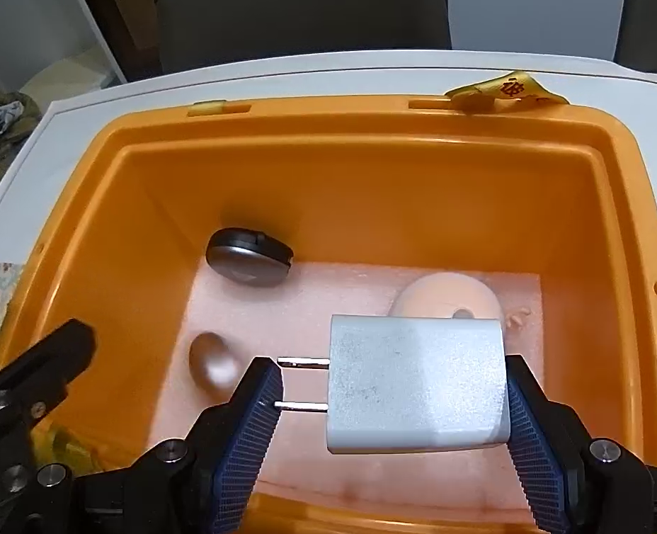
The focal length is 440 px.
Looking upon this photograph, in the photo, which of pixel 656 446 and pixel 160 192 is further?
pixel 160 192

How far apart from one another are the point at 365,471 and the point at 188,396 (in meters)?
0.132

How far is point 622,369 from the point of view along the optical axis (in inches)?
5.06

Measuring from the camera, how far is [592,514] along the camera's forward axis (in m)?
0.057

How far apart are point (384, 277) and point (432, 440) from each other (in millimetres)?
206

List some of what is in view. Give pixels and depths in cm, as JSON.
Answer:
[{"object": "orange bin", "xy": [629, 207], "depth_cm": 14.4}, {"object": "white charger", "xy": [416, 384], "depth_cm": 10.3}]

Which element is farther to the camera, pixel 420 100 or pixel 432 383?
pixel 420 100

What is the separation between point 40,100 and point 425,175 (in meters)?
1.507

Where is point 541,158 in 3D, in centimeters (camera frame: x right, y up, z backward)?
(10.1, 5.2, -18.6)

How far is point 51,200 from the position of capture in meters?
0.456

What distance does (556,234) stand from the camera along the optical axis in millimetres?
229

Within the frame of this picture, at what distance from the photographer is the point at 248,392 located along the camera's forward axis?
10.0cm

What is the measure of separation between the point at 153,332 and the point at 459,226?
0.214m

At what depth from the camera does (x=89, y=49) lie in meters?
1.287

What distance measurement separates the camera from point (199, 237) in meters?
0.312

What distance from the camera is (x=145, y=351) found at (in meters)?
0.275

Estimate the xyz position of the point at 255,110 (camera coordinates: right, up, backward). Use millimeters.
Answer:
(-39, 79, -212)

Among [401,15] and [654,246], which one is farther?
[401,15]
